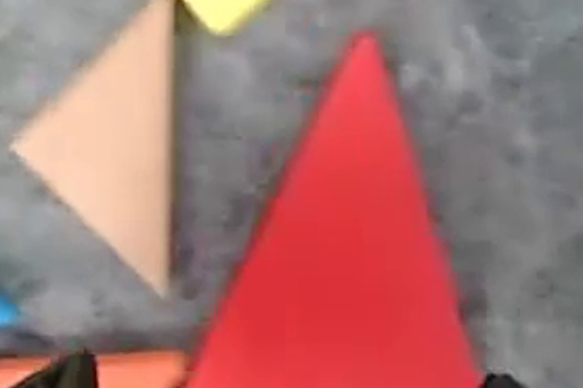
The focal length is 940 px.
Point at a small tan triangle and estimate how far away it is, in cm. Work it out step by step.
Position in the image: (101, 141)
Endpoints: (15, 140), (170, 142)
Apparent span = √((170 - 15)² + (142 - 140)²) = 155 px
Actual span ≈ 2.4 cm
Distance from the camera = focal length × actual span / apparent span = 940 × 2.4 / 155 = 14.6 cm
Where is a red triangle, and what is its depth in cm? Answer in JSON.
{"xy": [334, 372], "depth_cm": 15.9}
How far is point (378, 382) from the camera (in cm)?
16.0
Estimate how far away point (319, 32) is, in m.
0.15
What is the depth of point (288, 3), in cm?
15.2
